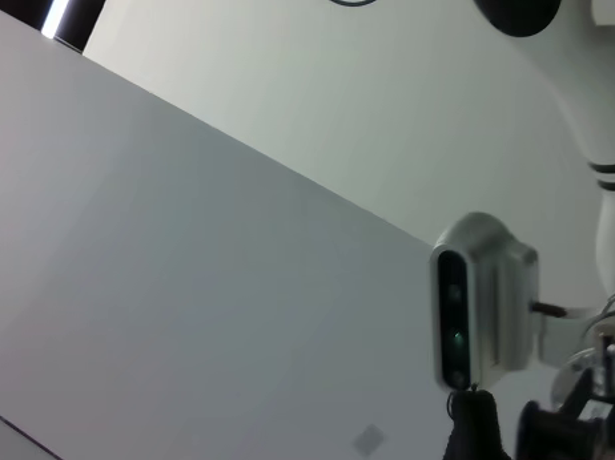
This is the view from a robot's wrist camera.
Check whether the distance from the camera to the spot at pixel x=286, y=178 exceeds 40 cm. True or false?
True

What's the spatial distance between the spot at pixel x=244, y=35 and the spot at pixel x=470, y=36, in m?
Just about 0.616 m.

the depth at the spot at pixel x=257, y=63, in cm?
It's 223.6 cm away.

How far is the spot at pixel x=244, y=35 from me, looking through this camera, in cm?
It's roughly 224.9 cm from the lens.

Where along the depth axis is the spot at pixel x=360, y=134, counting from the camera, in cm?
About 216.0 cm from the camera.

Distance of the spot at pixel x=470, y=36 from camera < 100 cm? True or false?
False

